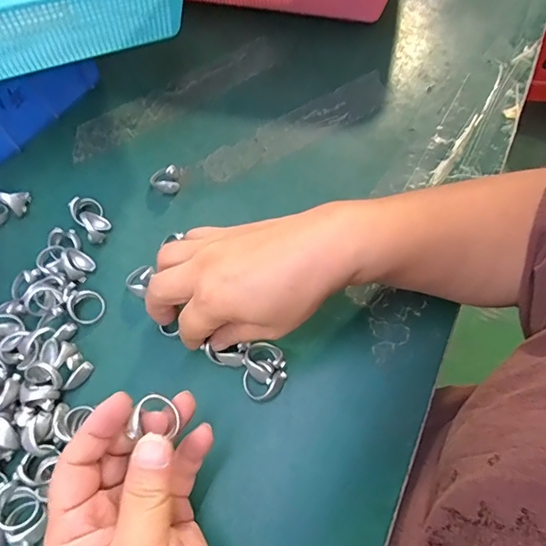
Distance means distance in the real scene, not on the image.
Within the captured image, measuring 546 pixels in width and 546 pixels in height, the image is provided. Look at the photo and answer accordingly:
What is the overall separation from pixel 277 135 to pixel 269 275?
0.210m

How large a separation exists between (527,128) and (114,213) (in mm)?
1554

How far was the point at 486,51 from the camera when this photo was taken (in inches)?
18.44

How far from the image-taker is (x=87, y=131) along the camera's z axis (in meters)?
0.416

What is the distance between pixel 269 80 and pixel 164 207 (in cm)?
17.4

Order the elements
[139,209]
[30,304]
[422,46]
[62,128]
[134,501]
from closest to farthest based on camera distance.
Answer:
[134,501]
[30,304]
[139,209]
[62,128]
[422,46]

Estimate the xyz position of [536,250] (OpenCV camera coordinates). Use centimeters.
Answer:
(16.7, -1.4, 28.1)

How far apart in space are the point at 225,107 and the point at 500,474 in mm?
370

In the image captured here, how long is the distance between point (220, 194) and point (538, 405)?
0.277 metres

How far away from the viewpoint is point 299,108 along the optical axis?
0.427 metres

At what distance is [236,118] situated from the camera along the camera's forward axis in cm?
42.0

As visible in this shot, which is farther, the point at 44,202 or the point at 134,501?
the point at 44,202

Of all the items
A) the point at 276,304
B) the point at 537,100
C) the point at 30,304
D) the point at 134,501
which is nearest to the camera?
the point at 134,501

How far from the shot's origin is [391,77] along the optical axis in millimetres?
445

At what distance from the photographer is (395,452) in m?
0.289

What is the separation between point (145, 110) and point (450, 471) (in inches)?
15.21

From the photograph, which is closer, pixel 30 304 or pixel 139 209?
pixel 30 304

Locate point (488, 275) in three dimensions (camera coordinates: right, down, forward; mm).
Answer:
(139, 2, 287)

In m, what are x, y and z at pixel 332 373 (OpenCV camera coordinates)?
(0.042, 0.071, 0.313)

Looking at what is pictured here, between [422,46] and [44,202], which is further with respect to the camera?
[422,46]

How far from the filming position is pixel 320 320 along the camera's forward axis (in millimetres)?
331

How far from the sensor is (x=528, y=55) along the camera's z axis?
1.507 feet

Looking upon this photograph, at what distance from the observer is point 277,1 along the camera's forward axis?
46.4 centimetres
